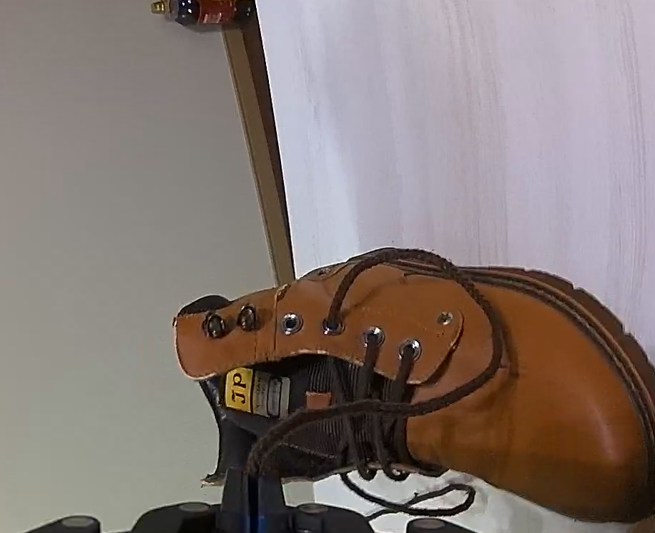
| range to the point at (x=63, y=182) | 158 centimetres. |
| the point at (x=164, y=425) distance from viewpoint | 176 centimetres. |
| straight-line distance the point at (x=164, y=425) to the point at (x=111, y=199) | 81 centimetres. |
| distance camera to the point at (x=100, y=154) | 164 centimetres. |
| est. distance the point at (x=100, y=154) to the point at (x=238, y=277) | 66 centimetres. |
